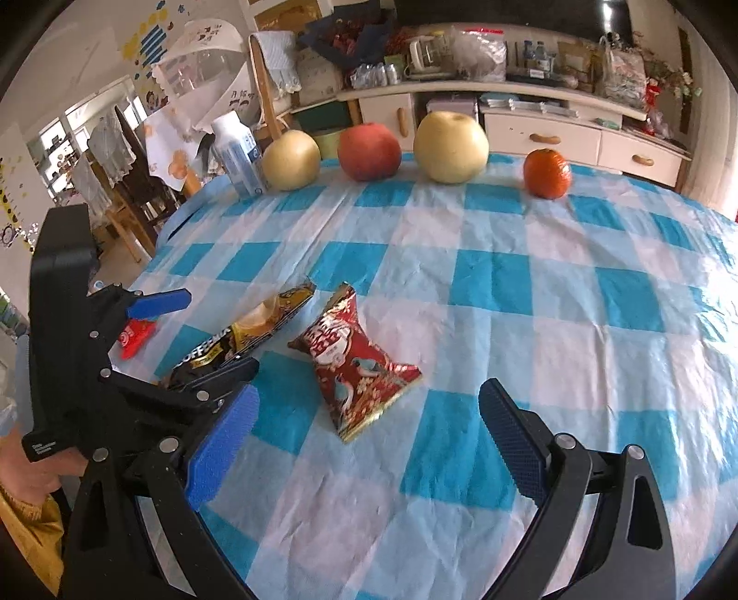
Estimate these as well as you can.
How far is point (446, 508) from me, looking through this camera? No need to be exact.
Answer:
10 centimetres
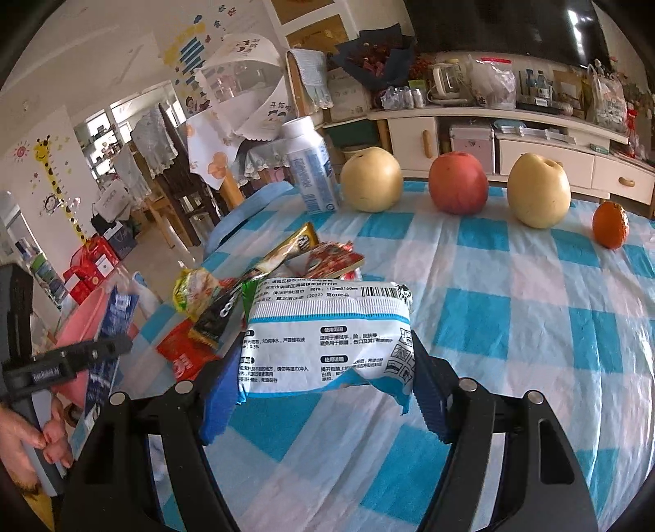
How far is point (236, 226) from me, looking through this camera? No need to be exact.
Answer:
41 centimetres
